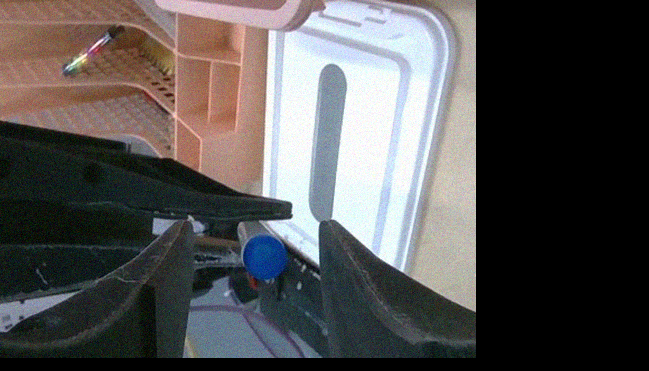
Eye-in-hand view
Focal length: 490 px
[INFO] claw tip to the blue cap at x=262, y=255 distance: 10 millimetres
